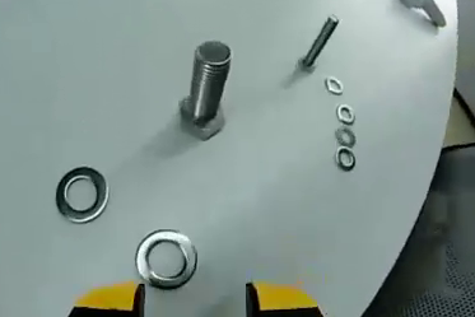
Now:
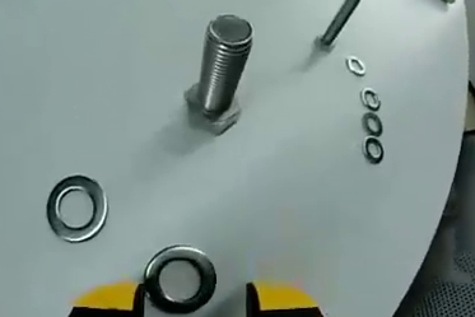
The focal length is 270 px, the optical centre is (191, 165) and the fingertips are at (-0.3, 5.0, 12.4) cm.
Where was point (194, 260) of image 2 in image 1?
[179, 243]
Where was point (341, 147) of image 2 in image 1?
[316, 156]
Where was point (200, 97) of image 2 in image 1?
[191, 107]
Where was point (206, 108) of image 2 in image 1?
[196, 117]
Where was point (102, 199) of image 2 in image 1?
[105, 187]
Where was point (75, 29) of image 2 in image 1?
[86, 42]
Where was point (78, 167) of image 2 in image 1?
[83, 160]
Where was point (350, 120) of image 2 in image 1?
[326, 133]
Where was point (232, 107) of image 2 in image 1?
[217, 117]
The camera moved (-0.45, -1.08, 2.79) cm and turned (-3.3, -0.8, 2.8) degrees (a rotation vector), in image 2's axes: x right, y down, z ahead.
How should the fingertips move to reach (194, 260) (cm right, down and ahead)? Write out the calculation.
Same point in image 1: (179, 243)
Lens distortion: small
With the camera's turn undone = (179, 243) rotated by (3.3, 0.8, -2.8) degrees = (186, 227)
Parallax in y = 227 - 260 = -33 px
Pixels from centre = 227 - 165 = 62 px
Depth = (focal length * move down - pixels from centre * move ahead) / parallax = (270 * (-1.08) - 62 * 2.79) / (-33) = (-291.6 - 172.98) / (-33) = -464.58 / (-33) = 14.1 cm
Right of the camera = (x - centre x) * depth / focal length = (194 - 191) * 14.1 / 270 = 0.2 cm
Down from the camera = (y - centre y) * depth / focal length = (260 - 165) * 14.1 / 270 = 5.0 cm
Offset = (right, down, depth) - fingertips = (0.2, 5.0, 14.1) - (-0.3, 5.0, 12.4) = (0.5, 0.0, 1.7) cm
Between the fingers? no
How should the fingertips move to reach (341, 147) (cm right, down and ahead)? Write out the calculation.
Same point in image 1: (316, 156)
Lens distortion: too large to triangulate
Depth ~ 15.9 cm
Right of the camera ~ 10.0 cm
Down from the camera ~ -1.2 cm
Offset = (right, down, depth) - fingertips = (10.0, -1.2, 15.9) - (-0.3, 5.0, 12.4) = (10.3, -6.2, 3.5) cm
Between the fingers? no
